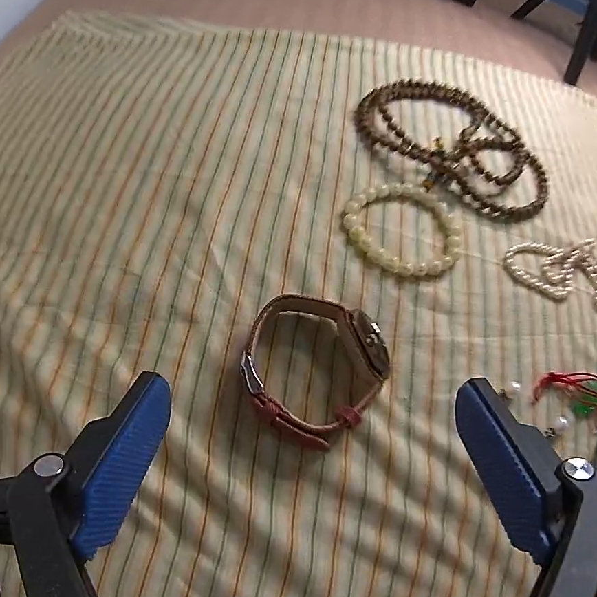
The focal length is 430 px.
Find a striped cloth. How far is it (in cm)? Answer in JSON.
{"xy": [140, 179], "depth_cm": 20.8}
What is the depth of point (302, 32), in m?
0.29
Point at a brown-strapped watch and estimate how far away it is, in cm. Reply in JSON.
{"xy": [358, 331], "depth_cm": 16.8}
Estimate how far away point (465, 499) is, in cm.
15.4
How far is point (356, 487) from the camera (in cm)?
15.4
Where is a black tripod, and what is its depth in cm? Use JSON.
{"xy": [595, 24], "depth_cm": 29.3}
